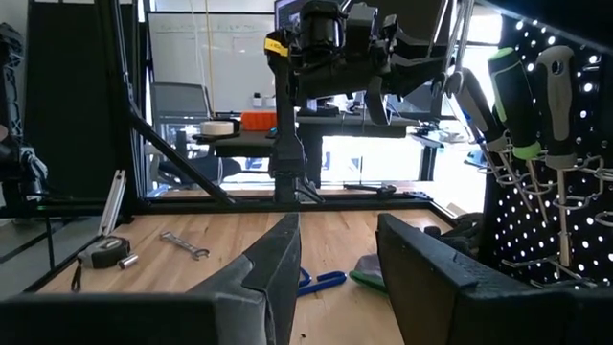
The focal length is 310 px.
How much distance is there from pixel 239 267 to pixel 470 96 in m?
0.35

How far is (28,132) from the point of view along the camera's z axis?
244.3cm

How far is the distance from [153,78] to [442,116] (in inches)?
122.53

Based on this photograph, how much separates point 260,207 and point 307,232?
16.2 cm

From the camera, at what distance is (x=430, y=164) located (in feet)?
9.61

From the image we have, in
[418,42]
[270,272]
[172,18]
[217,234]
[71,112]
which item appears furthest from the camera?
[172,18]

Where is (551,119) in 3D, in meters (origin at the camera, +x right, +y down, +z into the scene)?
(0.206, -0.048, 0.266)

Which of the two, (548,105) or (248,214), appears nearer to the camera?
(548,105)

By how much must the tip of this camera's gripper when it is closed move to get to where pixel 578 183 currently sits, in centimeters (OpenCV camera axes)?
(22.6, -1.0, 16.5)

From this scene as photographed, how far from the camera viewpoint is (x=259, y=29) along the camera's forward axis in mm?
2912

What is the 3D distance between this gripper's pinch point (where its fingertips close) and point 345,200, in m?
0.70

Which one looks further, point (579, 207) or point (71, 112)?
point (71, 112)

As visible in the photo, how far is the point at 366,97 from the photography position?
370 mm

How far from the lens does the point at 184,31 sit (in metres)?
2.86

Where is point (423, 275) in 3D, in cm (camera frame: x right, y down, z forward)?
(2.5, 2.3, 7.1)

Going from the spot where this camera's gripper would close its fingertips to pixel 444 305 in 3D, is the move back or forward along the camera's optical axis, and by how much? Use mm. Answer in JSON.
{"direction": "back", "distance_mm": 47}

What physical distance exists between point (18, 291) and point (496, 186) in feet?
2.24

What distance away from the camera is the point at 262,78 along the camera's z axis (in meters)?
2.96

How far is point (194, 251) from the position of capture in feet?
1.81

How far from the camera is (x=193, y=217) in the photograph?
2.354 feet

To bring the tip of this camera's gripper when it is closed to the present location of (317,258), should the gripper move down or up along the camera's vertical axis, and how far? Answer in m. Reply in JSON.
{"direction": "down", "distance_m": 0.128}

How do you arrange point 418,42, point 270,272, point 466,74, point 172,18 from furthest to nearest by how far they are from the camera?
point 172,18
point 418,42
point 466,74
point 270,272

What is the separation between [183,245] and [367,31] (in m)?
0.48

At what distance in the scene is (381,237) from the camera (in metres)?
0.10

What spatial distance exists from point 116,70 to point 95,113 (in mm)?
2298

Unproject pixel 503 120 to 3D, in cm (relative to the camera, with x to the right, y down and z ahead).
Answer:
(18.8, -5.3, 30.5)
